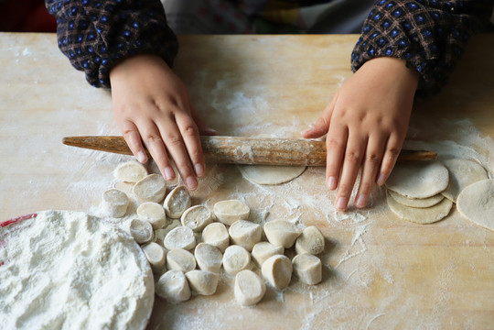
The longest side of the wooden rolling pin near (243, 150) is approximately 339 millimetres.
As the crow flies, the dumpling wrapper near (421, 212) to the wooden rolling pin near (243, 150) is 166 millimetres.
